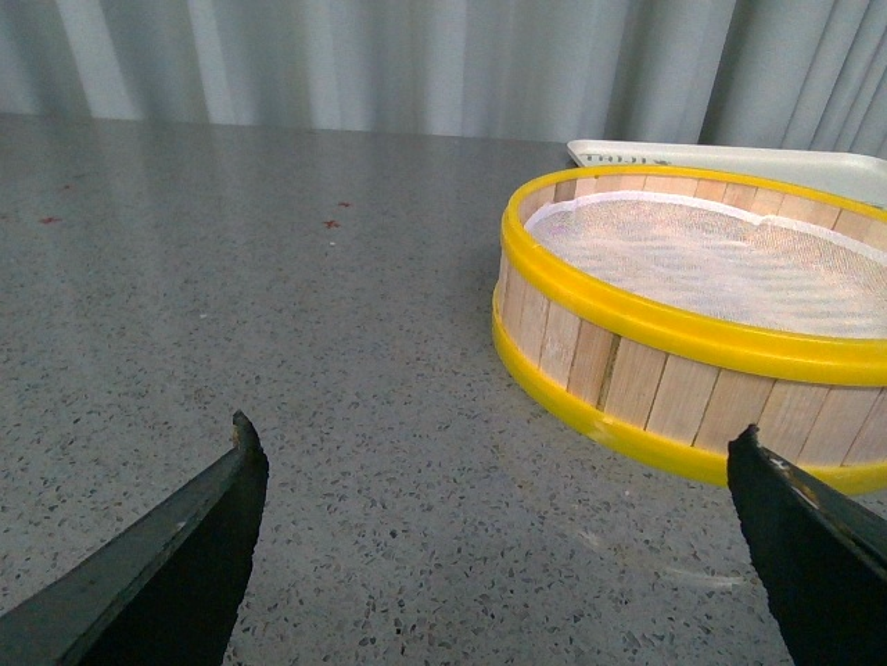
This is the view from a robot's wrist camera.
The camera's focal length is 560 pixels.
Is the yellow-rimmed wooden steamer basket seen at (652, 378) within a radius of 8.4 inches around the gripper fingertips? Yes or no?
yes
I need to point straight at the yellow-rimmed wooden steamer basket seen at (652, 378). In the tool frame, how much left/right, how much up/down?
right by 2.7 inches and down by 1.7 inches
